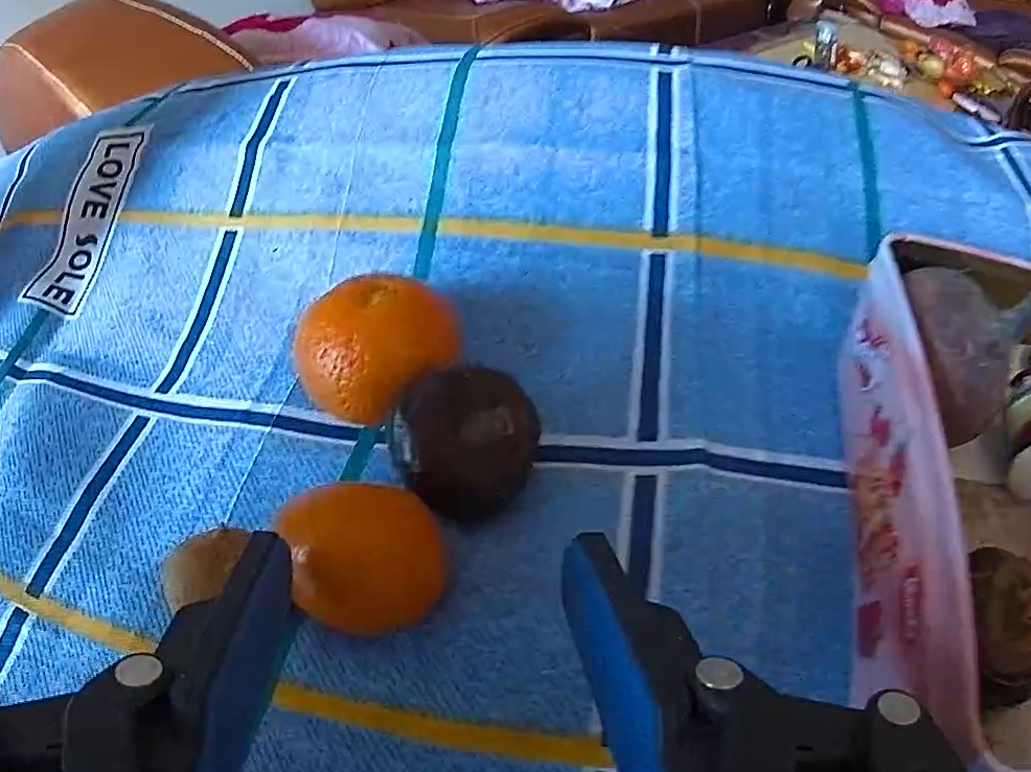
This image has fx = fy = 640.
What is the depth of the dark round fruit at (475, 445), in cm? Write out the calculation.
Actual size ≈ 3.7 cm
Edge pixels: (411, 387), (523, 490)
Size in pixels = √((523 − 411)² + (490 − 387)²) = 152 px
Depth = focal length × actual size ÷ size in pixels = 640 × 3.7 ÷ 152 = 15.6 cm
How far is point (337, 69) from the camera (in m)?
0.250
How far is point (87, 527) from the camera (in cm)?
17.0
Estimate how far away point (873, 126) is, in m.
0.183
